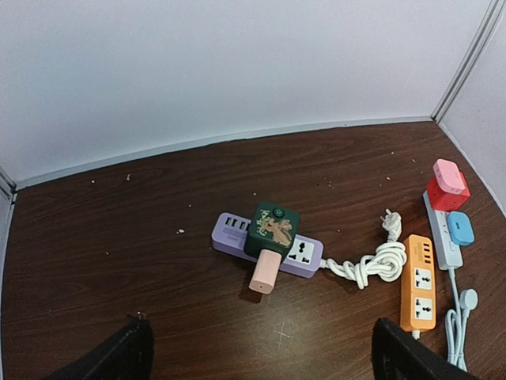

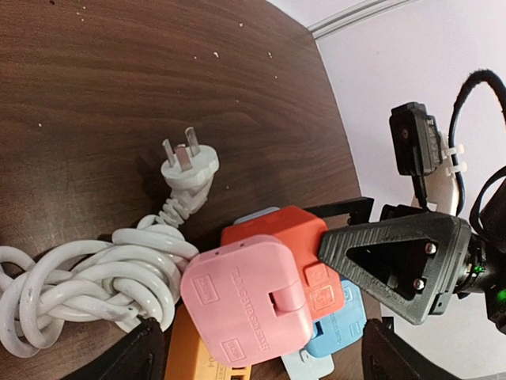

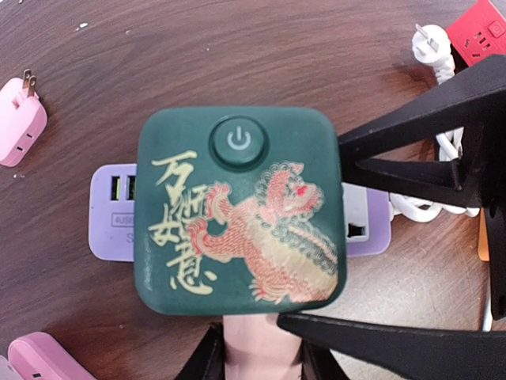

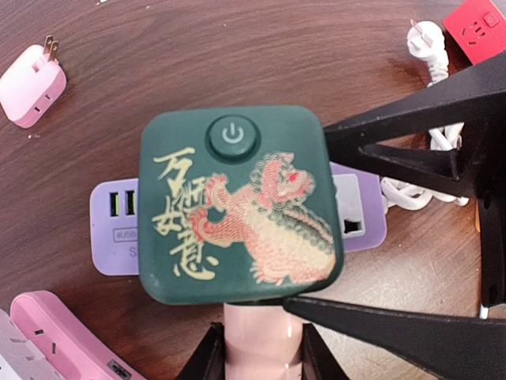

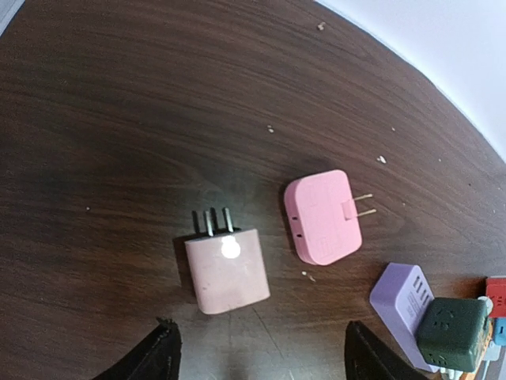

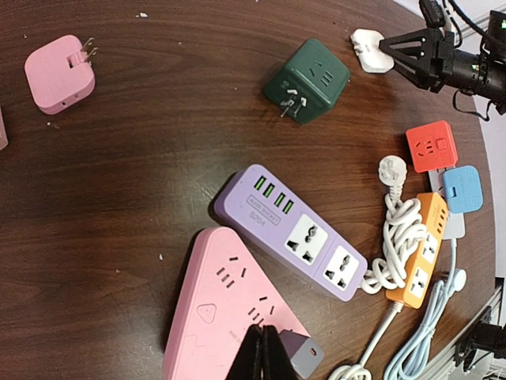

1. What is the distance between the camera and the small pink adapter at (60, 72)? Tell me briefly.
The small pink adapter at (60, 72) sits about 0.164 metres away.
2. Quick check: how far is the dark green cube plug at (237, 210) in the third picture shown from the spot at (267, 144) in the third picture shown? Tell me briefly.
I get 0.019 metres.
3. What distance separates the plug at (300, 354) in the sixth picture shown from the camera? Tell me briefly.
About 0.173 metres.
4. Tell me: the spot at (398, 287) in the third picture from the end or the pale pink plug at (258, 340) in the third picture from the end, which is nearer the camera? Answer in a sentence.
I'd say the pale pink plug at (258, 340) in the third picture from the end.
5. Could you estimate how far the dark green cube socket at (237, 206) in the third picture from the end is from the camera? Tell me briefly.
Estimated at 0.067 metres.
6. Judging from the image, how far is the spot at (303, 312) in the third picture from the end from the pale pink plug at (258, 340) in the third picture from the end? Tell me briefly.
Somewhere around 0.021 metres.
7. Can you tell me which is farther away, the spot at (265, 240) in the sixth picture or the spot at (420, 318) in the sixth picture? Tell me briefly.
The spot at (420, 318) in the sixth picture is further.
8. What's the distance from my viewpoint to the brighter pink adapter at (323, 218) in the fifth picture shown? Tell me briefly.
0.186 metres, roughly.
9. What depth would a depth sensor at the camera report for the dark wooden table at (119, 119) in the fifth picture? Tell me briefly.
I'd estimate 0.150 metres.
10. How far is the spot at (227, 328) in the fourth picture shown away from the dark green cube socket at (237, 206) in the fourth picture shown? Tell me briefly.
My estimate is 0.041 metres.
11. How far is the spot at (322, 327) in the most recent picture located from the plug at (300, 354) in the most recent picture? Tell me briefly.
About 0.097 metres, straight-line.
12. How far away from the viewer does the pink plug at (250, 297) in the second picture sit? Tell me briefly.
Maybe 0.115 metres.
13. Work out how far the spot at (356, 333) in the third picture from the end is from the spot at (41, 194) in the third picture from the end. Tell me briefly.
Straight line: 0.204 metres.
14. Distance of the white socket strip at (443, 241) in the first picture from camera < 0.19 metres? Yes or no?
no
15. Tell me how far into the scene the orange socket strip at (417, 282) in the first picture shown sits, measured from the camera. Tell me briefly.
Depth: 0.350 metres.
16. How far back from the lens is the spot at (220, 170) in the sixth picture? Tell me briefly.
About 0.231 metres from the camera.
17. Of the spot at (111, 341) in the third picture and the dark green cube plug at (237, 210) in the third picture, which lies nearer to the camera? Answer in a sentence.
It looks like the dark green cube plug at (237, 210) in the third picture is nearer.
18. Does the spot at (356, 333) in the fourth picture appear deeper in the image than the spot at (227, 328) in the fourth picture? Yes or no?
no
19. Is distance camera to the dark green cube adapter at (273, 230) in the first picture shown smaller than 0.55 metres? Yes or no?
yes
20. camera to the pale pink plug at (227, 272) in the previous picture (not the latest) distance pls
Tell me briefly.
It's about 0.141 metres away.
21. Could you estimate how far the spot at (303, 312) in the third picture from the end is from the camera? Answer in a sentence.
The spot at (303, 312) in the third picture from the end sits about 0.064 metres away.
